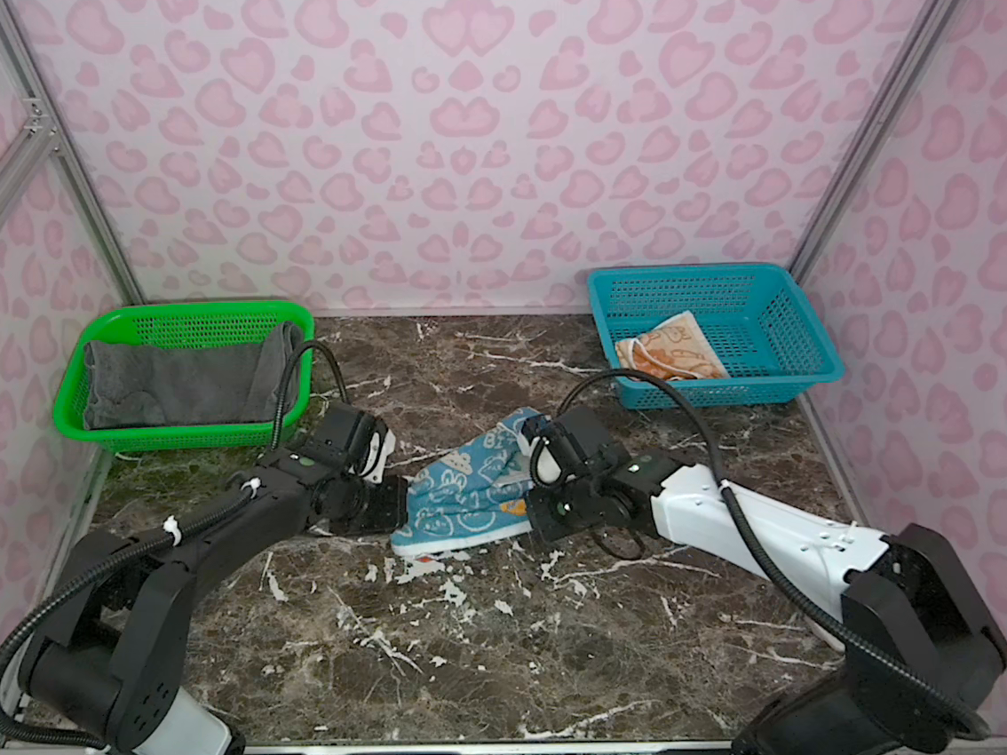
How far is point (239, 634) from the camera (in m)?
0.865
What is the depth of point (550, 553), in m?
0.932
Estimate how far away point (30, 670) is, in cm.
45.7
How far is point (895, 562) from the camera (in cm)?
48.1
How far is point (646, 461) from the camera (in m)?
0.647
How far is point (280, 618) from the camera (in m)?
0.878
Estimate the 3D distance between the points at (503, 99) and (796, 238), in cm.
58.4
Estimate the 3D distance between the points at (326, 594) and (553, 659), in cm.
30.8
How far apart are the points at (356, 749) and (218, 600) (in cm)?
26.3
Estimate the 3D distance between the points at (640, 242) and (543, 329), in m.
0.223
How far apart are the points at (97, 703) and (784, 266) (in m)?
1.214
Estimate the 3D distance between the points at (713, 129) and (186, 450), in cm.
94.8
